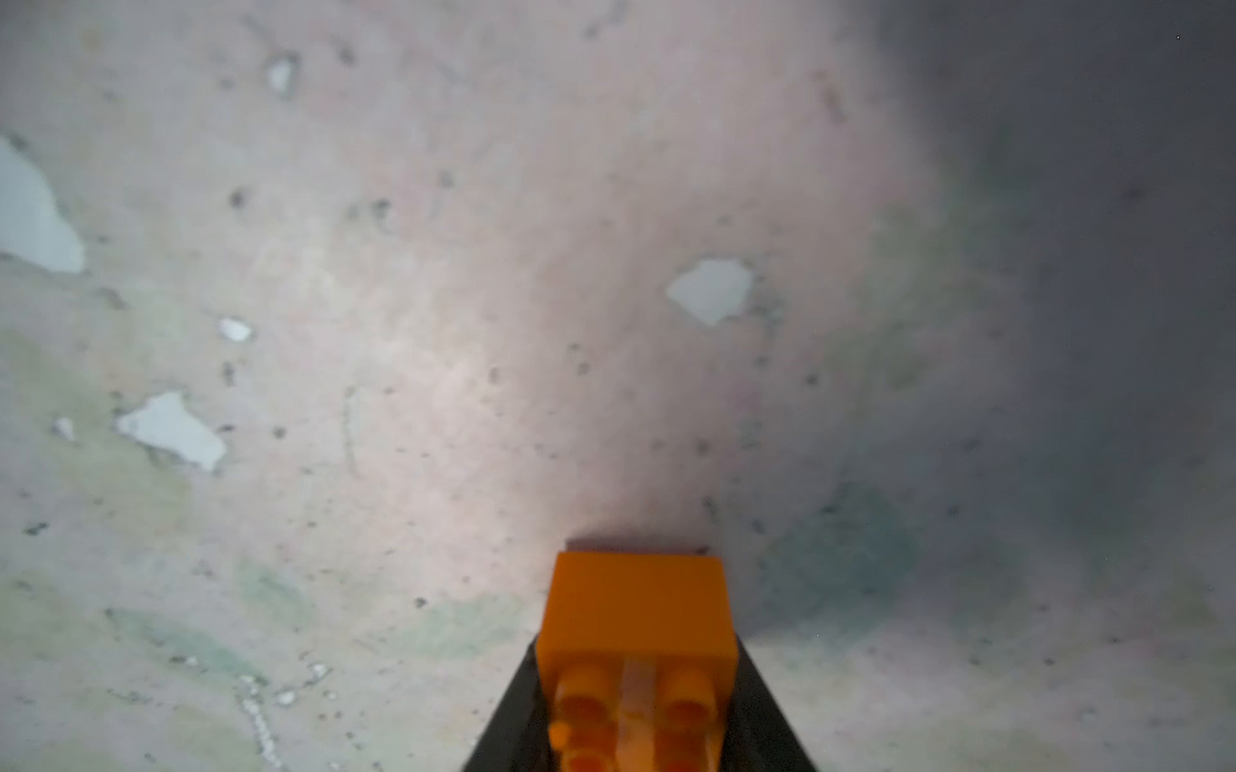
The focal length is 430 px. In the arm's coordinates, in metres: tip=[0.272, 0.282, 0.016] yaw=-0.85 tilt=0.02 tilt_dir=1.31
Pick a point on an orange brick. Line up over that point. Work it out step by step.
Orange brick: pixel (636, 602)
Going straight down, the gripper lands at: (626, 644)
Offset right in the image ≈ 0.001 m
Offset up in the image ≈ 0.023 m
Image right, in the arm's axes = (cos(yaw), sin(yaw)) = (cos(-0.85), sin(-0.85)) = (0.660, -0.751)
Image up, in the arm's axes = (-sin(yaw), cos(yaw)) = (0.751, 0.660)
Move = offset right × image right + offset up × image up = 0.001 × (0.660, -0.751) + 0.023 × (0.751, 0.660) = (0.018, 0.014) m
Target = tip + move = (0.272, 0.282) + (0.018, 0.014) = (0.290, 0.296) m
Length of the move = √(0.018² + 0.014²) = 0.023 m
Lined up already (within 0.02 m)? 0.023 ≥ 0.02, so no
